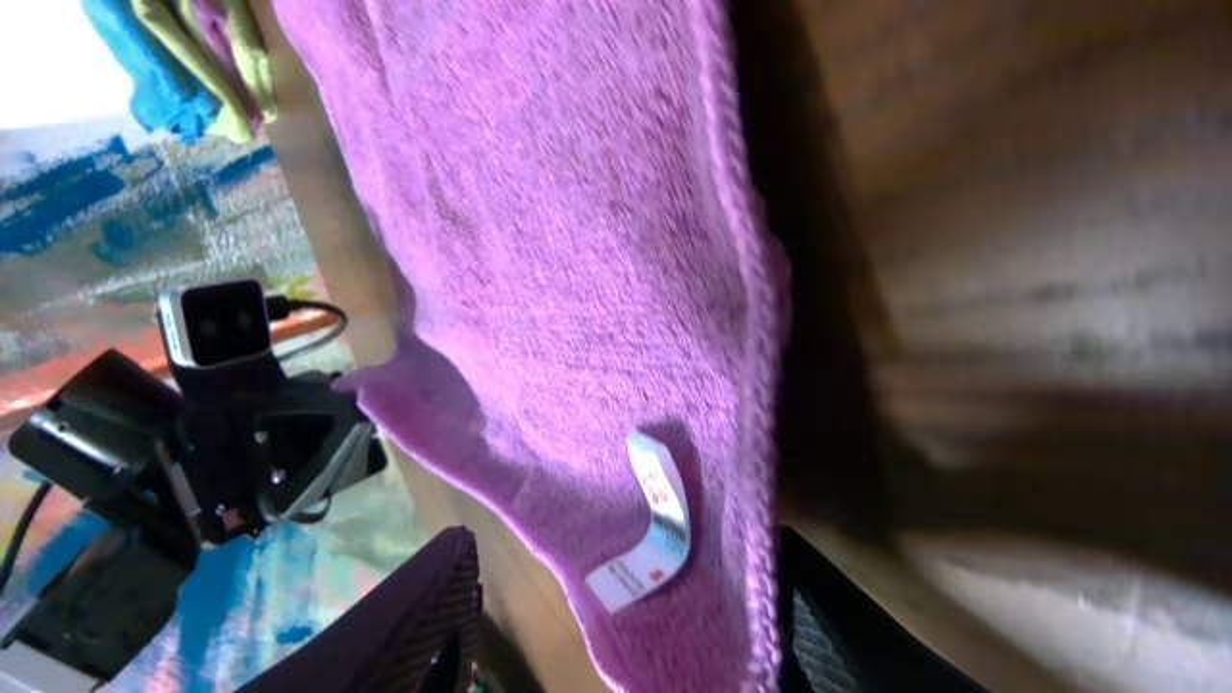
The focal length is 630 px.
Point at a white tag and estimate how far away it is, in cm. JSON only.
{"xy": [640, 570], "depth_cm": 12.4}
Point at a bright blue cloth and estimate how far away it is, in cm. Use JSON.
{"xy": [174, 104], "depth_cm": 56.1}
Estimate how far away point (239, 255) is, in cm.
112.4
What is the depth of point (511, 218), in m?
0.15
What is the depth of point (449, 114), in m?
0.16
